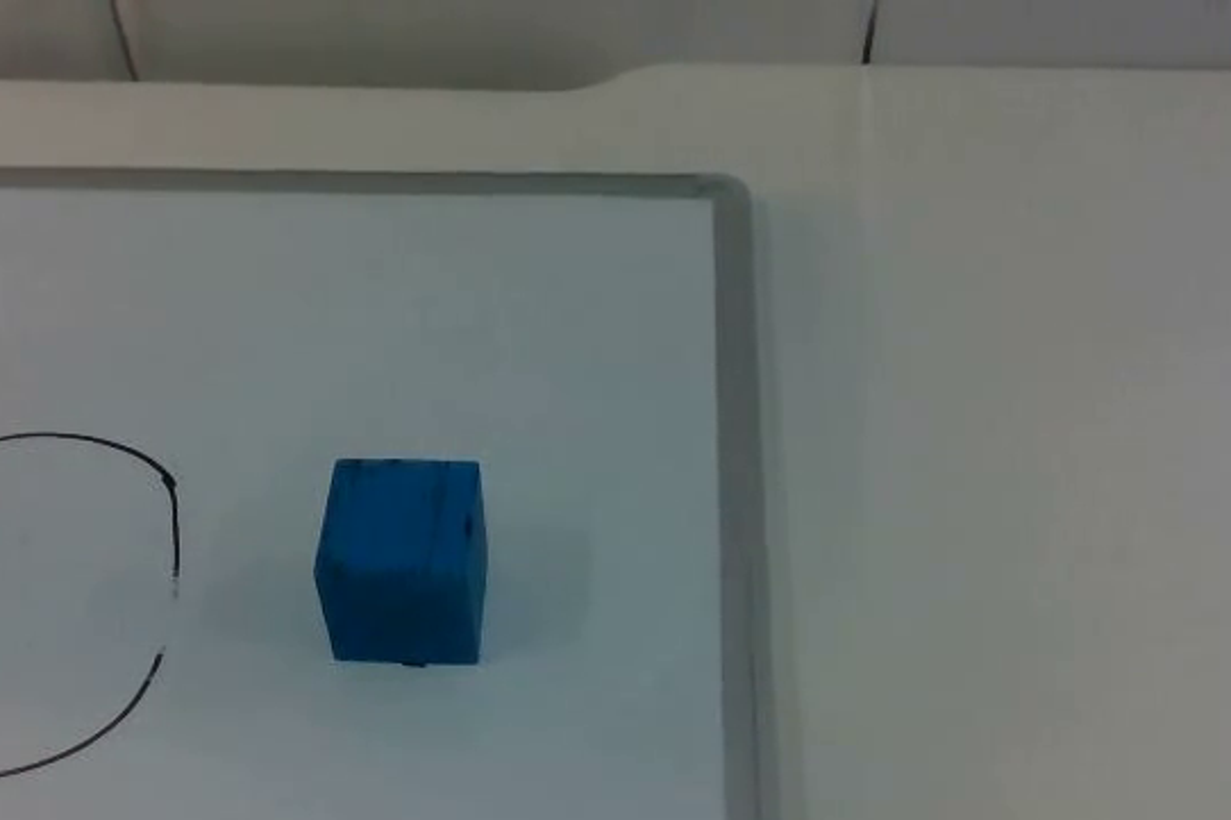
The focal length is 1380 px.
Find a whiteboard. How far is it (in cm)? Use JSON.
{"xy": [87, 387], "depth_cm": 56.6}
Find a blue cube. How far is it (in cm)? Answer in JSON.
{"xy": [400, 569], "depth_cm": 42.9}
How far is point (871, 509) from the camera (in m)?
0.51
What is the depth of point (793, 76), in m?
0.70
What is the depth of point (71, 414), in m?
0.56
